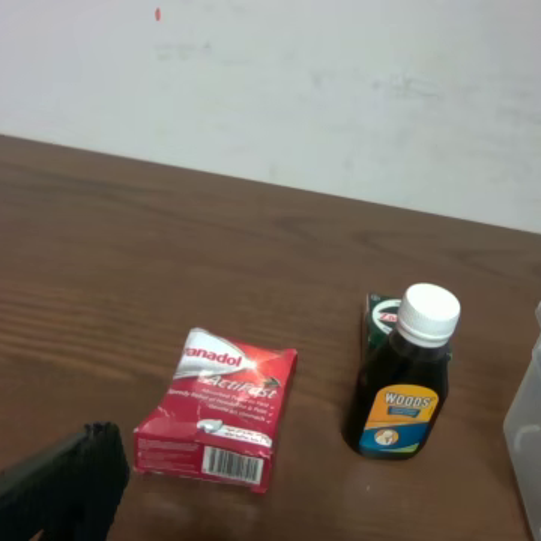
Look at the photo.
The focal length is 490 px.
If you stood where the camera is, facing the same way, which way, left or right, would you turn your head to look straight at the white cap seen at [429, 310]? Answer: right
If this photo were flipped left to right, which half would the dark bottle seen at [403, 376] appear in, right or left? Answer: left
